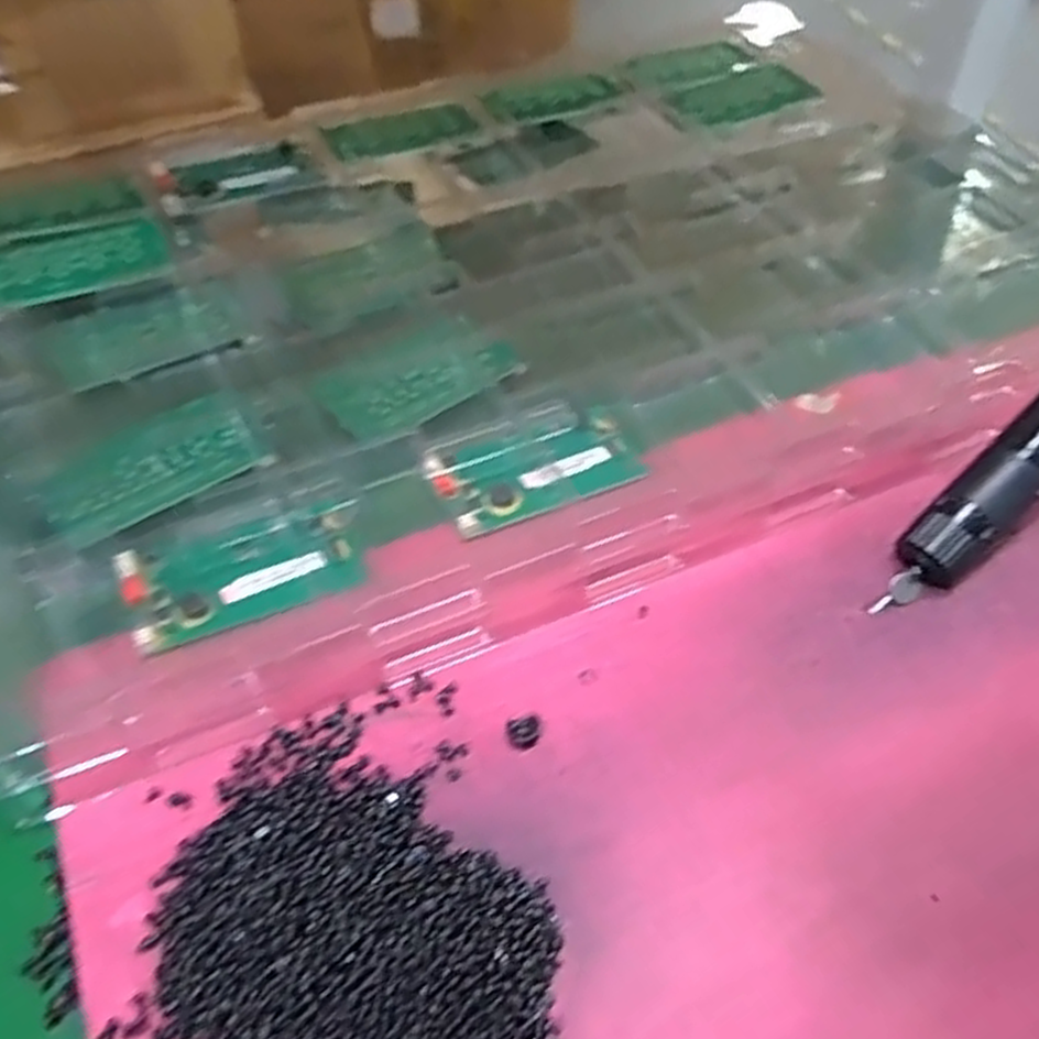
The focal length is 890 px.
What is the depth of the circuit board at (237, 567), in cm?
42.2
